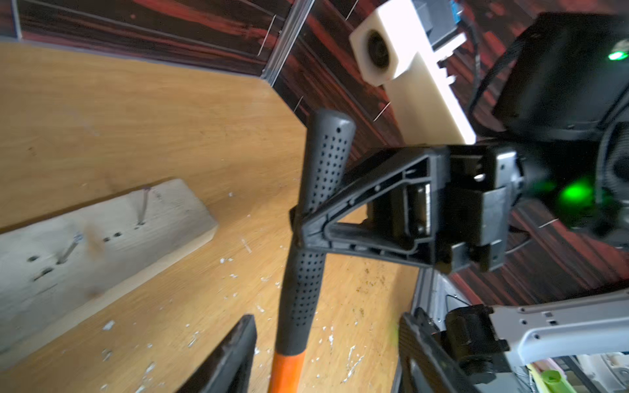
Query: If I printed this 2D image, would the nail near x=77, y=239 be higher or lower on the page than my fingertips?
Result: In the 2D image, the nail near x=77, y=239 appears higher than the fingertips.
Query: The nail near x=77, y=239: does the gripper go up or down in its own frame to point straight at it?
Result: Go down.
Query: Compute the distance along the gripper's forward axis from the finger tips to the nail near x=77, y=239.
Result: Something like 96 mm.
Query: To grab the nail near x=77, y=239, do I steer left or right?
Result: I'd say left.
